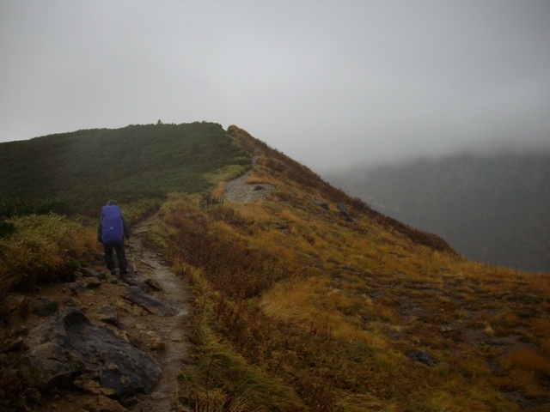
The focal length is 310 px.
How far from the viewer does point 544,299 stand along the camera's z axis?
10.5 meters

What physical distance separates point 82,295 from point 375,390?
5568 mm

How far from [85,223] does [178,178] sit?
45.3 ft

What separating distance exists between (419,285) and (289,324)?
26.1ft

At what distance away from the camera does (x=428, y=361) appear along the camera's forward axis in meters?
7.46

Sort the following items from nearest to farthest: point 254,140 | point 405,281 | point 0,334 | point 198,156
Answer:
1. point 0,334
2. point 405,281
3. point 198,156
4. point 254,140

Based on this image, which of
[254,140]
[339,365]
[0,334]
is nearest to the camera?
[0,334]

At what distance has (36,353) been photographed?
11.9 feet

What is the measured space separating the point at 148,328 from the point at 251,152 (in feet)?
102

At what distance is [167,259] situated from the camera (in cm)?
1048

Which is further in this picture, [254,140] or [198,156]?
[254,140]

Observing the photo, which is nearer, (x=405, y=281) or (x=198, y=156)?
(x=405, y=281)

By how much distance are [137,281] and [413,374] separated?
21.3 feet

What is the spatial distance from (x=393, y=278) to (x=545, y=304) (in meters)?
5.01

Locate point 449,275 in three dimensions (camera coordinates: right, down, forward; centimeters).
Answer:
(800, 318, 1444)

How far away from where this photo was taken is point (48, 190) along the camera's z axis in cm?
2473

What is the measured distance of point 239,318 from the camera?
20.0 feet

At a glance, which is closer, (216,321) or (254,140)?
(216,321)

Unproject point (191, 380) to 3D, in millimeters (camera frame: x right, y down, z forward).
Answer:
(-1129, 2357, 4230)

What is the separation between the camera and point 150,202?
1811 cm

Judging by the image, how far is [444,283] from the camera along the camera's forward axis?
1319cm

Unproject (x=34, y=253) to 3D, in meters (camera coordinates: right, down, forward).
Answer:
(-4.34, 0.86, 5.67)

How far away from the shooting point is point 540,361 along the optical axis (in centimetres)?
730
